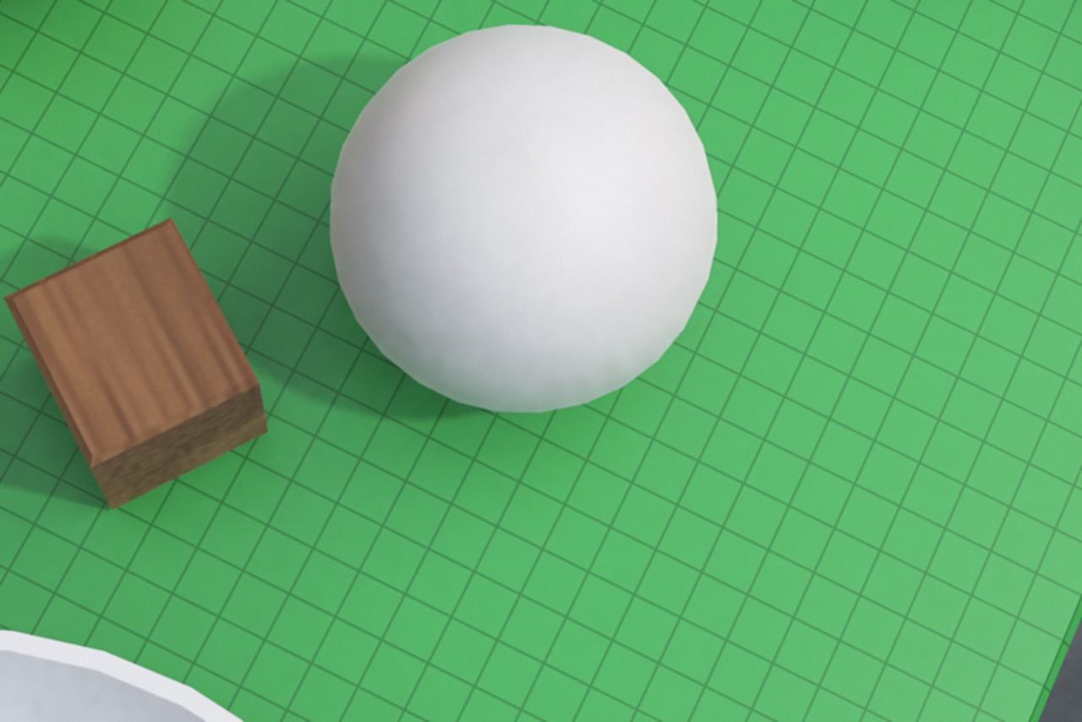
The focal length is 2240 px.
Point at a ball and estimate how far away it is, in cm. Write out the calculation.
Position in the image: (522, 218)
Edge pixels: (436, 391), (609, 45)
Size in pixels = √((609 − 436)² + (391 − 45)²) = 387 px
True size ≈ 6.5 cm
Depth = focal length × true size / size in pixels = 2240 × 6.5 / 387 = 37.6 cm
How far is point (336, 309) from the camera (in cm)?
41.5
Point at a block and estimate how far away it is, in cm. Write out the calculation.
Position in the image: (140, 362)
Edge pixels: (58, 403), (225, 318)
Size in pixels = √((225 − 58)² + (403 − 318)²) = 187 px
True size ≈ 3.1 cm
Depth = focal length × true size / size in pixels = 2240 × 3.1 / 187 = 37.1 cm
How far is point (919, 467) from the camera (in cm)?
41.5
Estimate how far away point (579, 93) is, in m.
0.361
